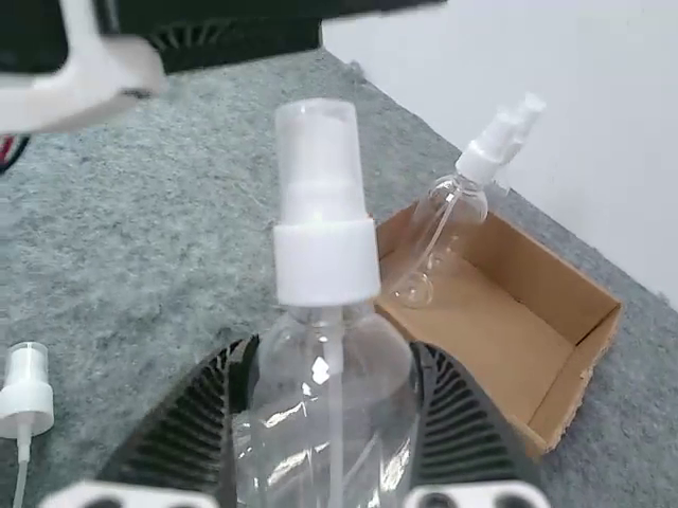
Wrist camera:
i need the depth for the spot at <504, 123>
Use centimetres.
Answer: 27
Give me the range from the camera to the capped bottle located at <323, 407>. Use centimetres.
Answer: 10
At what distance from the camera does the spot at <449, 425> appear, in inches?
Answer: 4
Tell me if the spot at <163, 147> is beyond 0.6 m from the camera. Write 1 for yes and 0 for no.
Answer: 0
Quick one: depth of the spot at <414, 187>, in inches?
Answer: 17
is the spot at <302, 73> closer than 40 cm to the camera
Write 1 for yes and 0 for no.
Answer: 0
